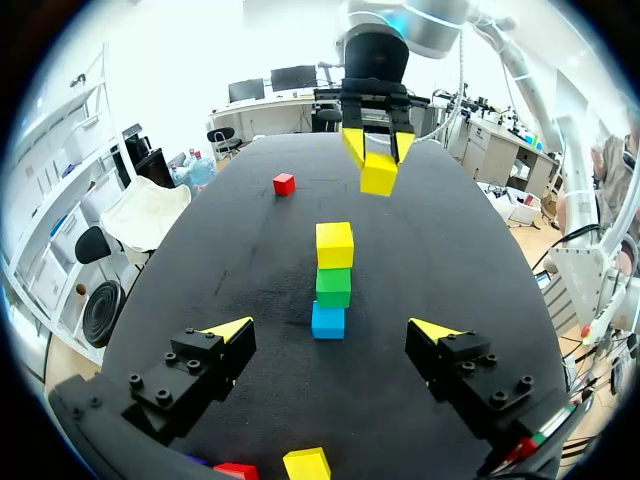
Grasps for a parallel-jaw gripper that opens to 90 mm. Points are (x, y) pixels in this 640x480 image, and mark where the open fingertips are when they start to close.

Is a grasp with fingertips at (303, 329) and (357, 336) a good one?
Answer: No

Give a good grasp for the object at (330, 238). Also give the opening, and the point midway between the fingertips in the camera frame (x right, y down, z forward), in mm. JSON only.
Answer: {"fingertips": [[305, 273], [364, 267]], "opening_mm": 56, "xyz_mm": [5, 24, 195]}

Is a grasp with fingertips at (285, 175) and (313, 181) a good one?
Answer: No

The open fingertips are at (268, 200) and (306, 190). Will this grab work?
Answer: No

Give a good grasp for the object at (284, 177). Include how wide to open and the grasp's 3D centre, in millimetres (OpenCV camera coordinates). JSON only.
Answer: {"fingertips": [[266, 192], [303, 184]], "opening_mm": 74, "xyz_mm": [-88, -110, 397]}

